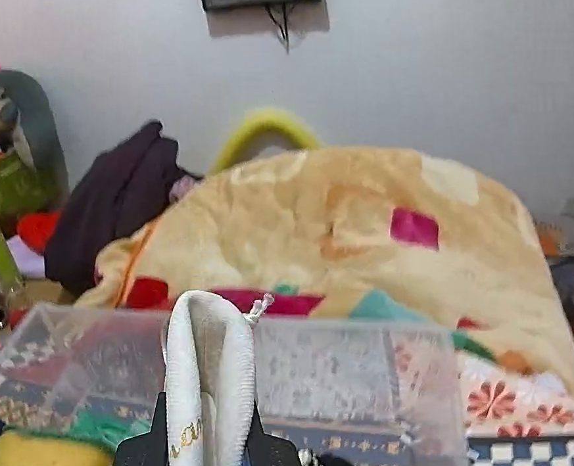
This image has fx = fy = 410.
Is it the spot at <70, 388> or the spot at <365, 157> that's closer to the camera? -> That would be the spot at <70, 388>.
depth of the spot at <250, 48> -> About 1.348 m from the camera.
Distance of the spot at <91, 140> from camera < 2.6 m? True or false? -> true
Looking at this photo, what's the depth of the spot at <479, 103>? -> Its depth is about 1.326 m.
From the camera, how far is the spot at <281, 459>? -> It's roughly 0.082 m from the lens.
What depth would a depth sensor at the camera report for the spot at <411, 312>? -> Maybe 0.461 m.
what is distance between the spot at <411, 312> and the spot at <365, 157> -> Around 0.364 m.
